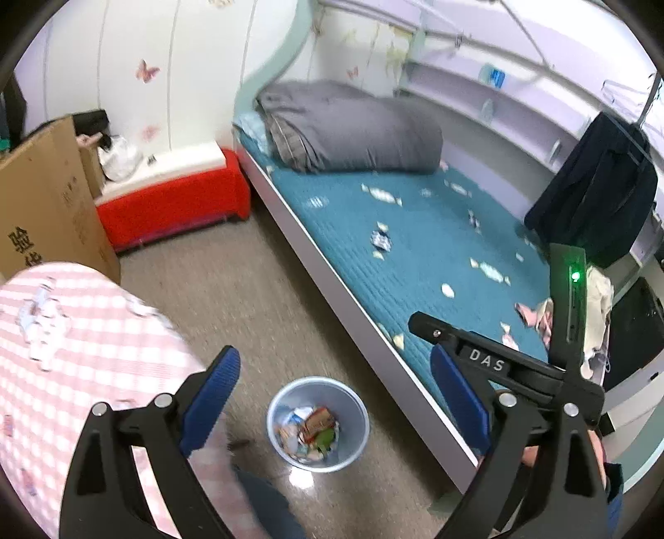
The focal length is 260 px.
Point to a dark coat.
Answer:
(598, 187)

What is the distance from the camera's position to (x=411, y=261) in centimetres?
72.2

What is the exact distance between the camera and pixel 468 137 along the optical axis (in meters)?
1.26

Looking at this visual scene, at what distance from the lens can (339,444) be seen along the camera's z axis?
0.68 m

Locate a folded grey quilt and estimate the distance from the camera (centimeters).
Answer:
[353, 129], 89.6 centimeters

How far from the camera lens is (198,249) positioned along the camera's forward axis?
3.793 feet

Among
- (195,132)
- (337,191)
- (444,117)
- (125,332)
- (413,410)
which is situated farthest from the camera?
(444,117)

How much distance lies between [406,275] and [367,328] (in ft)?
0.61

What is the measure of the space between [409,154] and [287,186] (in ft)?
1.98

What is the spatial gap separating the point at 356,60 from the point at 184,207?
4.452 feet

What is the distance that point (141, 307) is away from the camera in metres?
0.18

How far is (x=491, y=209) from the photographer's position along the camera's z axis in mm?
1149

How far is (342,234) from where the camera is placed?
743 mm

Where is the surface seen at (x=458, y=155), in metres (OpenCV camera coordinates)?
(0.803, -0.792, 1.376)

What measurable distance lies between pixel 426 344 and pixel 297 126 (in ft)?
2.81

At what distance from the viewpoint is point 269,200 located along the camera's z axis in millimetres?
989

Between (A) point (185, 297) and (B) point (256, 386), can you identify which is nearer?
(B) point (256, 386)

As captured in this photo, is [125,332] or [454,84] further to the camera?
[454,84]

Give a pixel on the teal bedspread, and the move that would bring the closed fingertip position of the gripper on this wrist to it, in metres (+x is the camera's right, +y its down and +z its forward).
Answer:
(415, 257), offset (0.243, -0.094, 0.605)

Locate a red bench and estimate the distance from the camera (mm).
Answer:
(174,207), 1017 mm

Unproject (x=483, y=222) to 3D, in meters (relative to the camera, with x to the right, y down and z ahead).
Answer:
(0.683, -0.251, 1.011)

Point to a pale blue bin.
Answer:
(276, 419)
